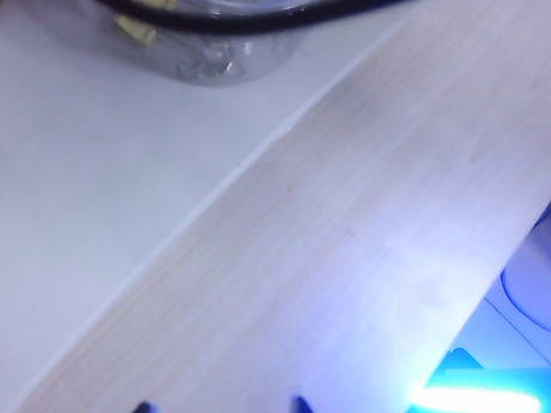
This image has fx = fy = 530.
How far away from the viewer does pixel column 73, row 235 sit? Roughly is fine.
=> I'd say 206 millimetres.
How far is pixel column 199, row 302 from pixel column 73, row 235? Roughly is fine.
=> Roughly 86 millimetres in a straight line.
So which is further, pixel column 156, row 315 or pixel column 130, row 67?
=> Pixel column 156, row 315 lies farther out.
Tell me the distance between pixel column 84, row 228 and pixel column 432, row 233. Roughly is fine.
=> Estimated: 202 millimetres.
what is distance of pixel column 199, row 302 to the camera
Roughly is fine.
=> Maybe 273 millimetres.
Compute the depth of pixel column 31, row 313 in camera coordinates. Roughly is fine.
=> It's about 198 millimetres away.
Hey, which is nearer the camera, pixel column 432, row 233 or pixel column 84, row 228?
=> That would be pixel column 84, row 228.
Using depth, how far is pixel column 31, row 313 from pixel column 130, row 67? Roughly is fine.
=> Estimated: 104 millimetres.
